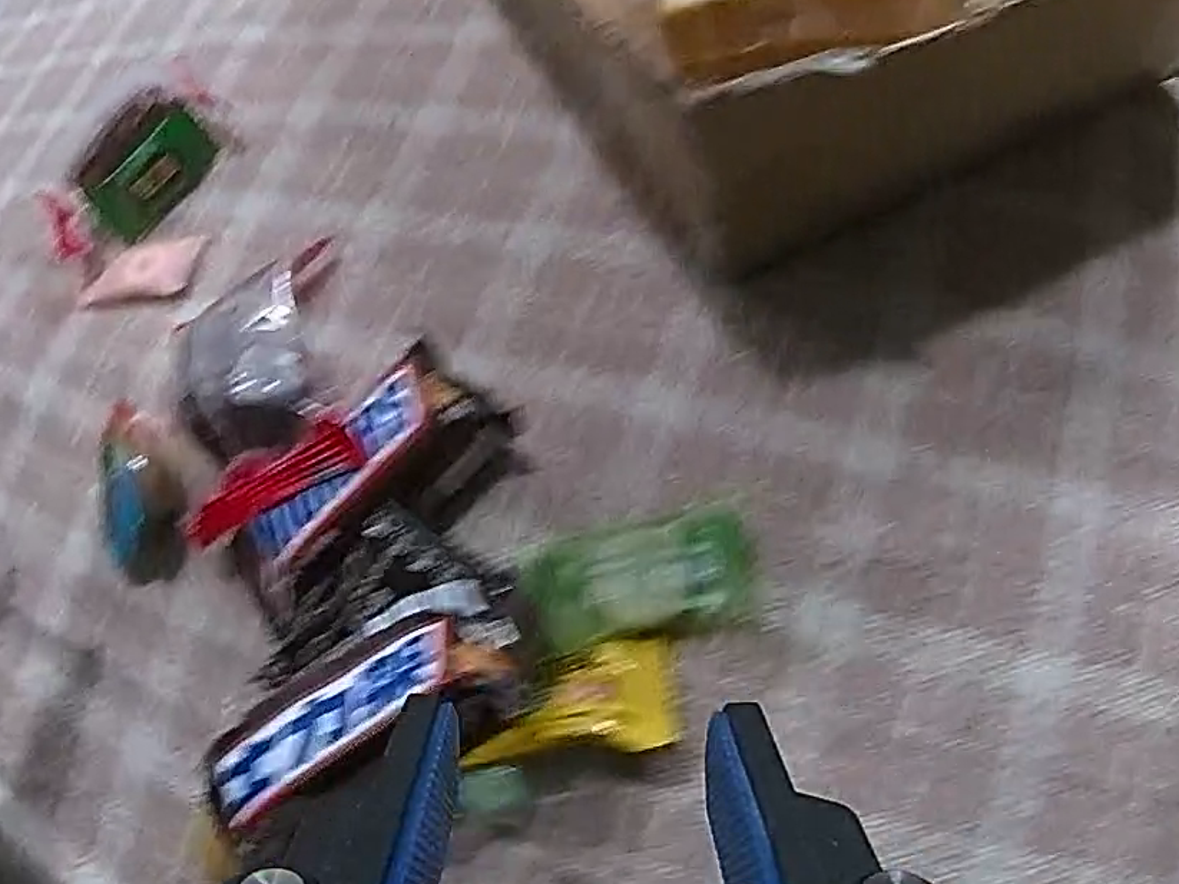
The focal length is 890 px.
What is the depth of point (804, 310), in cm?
19.9
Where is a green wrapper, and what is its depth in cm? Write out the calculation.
Pixel: (658, 573)
Opposite edges: (533, 606), (752, 556)
Apparent size = sqrt((752 - 533)**2 + (606 - 556)**2) = 225 px
Actual size ~ 4.7 cm
Depth = focal length * actual size / apparent size = 890 * 4.7 / 225 = 18.6 cm
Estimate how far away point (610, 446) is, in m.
0.198
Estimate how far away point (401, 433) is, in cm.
18.6
